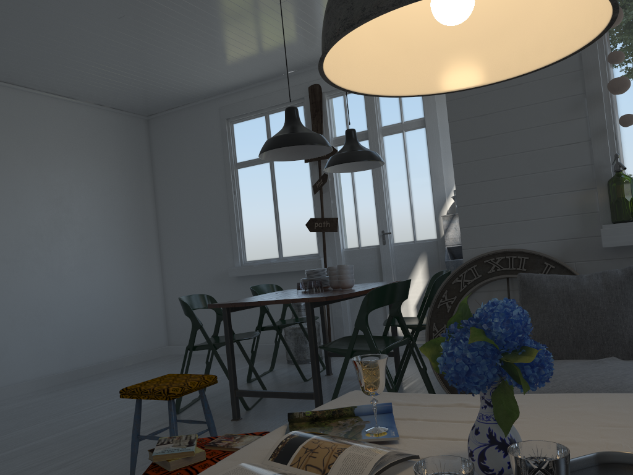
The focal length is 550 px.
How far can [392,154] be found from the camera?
6.59m

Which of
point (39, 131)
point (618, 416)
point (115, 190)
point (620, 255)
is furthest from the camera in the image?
point (115, 190)

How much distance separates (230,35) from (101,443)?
13.7ft

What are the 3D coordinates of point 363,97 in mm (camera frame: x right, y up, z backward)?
(575, 1848, -6755)

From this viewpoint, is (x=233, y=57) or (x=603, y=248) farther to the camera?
(x=233, y=57)

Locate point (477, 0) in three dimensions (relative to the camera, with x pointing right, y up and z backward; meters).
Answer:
(0.40, 0.61, -1.37)

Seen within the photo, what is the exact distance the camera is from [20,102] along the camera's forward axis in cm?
669

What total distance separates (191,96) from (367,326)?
17.6 feet

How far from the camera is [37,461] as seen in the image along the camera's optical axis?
149 inches

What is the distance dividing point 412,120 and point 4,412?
17.6 ft

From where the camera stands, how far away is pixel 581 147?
11.2ft

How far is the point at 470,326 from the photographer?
106 centimetres

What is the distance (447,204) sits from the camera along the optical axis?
20.4ft

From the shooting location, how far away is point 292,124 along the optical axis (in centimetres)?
469

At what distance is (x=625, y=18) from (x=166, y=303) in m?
6.93

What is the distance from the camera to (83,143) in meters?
7.41

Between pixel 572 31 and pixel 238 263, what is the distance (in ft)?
21.9

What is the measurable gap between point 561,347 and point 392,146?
4.13 meters

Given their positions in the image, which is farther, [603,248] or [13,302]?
[13,302]

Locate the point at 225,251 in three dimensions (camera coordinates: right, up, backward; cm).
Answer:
(-129, -6, -779)

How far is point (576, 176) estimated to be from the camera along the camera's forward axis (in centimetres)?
343

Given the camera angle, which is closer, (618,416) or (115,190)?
(618,416)

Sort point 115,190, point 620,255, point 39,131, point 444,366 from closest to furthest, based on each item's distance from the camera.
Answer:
point 444,366 → point 620,255 → point 39,131 → point 115,190
